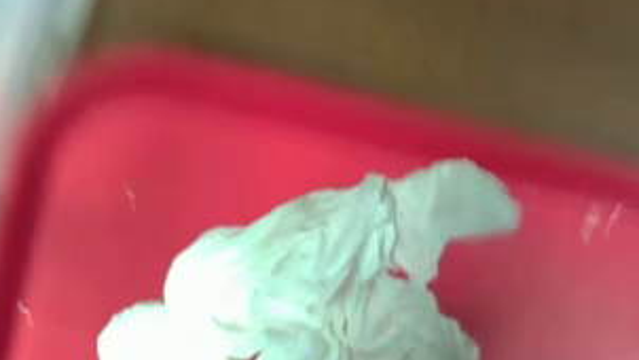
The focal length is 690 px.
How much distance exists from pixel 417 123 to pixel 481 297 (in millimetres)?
75

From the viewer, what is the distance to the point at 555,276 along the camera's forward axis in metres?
0.282

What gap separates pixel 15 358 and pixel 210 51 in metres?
0.130

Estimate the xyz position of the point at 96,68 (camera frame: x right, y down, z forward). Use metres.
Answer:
(-0.074, -0.037, 0.221)

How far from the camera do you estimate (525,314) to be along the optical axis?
0.917ft

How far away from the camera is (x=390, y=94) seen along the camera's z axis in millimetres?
266

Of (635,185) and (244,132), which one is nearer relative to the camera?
(244,132)

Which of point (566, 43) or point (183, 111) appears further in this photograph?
point (566, 43)

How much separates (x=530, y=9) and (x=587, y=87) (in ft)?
0.129

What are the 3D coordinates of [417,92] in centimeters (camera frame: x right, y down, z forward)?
(3.7, -3.3, 26.9)

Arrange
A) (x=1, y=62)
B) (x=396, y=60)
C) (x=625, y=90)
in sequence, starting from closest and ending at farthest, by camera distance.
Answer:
1. (x=1, y=62)
2. (x=396, y=60)
3. (x=625, y=90)

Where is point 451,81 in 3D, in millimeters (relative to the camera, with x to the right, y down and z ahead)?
(50, -38, 272)

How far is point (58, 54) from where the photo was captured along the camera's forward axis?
0.233 m

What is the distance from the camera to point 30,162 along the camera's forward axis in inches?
8.72

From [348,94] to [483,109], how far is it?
0.203ft

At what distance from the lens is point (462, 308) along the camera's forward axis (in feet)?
0.894

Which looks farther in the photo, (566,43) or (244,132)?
(566,43)

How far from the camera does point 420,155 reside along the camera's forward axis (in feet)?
0.870

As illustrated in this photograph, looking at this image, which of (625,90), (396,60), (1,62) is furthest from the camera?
(625,90)

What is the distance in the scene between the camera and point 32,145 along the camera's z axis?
0.220m

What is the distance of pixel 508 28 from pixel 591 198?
2.92 inches

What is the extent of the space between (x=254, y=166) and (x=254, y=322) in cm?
15.5

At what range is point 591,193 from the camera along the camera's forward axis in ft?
0.930
